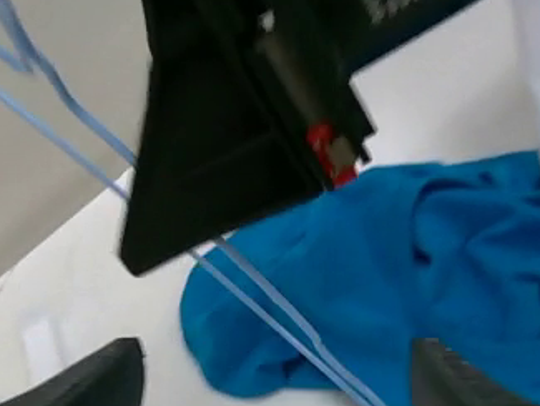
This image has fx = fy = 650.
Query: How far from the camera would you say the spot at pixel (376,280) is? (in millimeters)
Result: roughly 424 millimeters
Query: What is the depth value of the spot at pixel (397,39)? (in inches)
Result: roughly 7.8 inches
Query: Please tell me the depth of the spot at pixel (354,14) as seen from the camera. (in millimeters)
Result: roughly 190 millimeters
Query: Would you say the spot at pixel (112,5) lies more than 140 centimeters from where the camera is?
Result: no
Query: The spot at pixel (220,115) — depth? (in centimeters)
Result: roughly 21.2 centimeters
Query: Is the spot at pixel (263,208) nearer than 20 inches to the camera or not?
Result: yes
